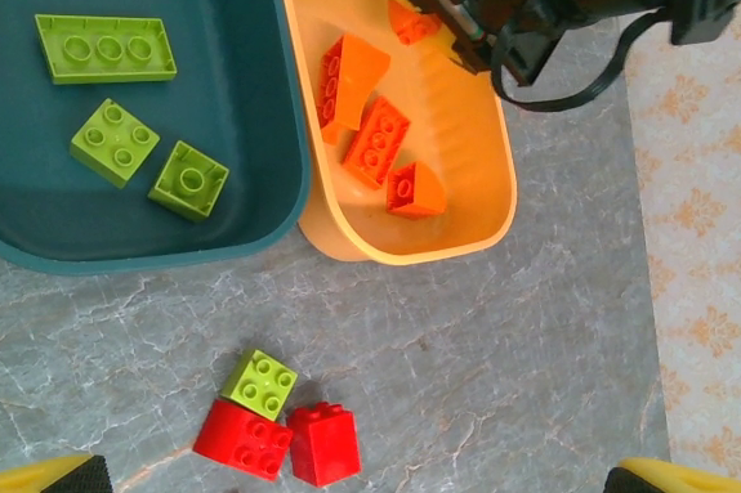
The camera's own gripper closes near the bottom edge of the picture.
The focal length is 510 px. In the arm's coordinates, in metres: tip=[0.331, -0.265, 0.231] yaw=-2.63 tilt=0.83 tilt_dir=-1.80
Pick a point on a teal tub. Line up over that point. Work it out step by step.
Teal tub: pixel (22, 151)
Spot straight below the gripper: (122, 402)
Offset right in the picture ~ -0.054 m
Offset up in the picture ~ 0.129 m
Picture right, in the arm's axes = (cos(yaw), sin(yaw)) = (cos(-2.63), sin(-2.63)) = (-0.872, -0.490)
Picture up, in the arm's axes = (-sin(yaw), cos(yaw)) = (0.490, -0.872)
Move = offset right * picture right + offset up * picture up = -0.054 * (-0.872, -0.490) + 0.129 * (0.490, -0.872) = (0.110, -0.086) m
New position = tip + move = (0.331, -0.265) + (0.110, -0.086) = (0.441, -0.351) m
Distance to move = sqrt(0.110**2 + (-0.086)**2) = 0.140 m
Lined up to begin with (within 0.02 m)? 0.140 >= 0.02, so no
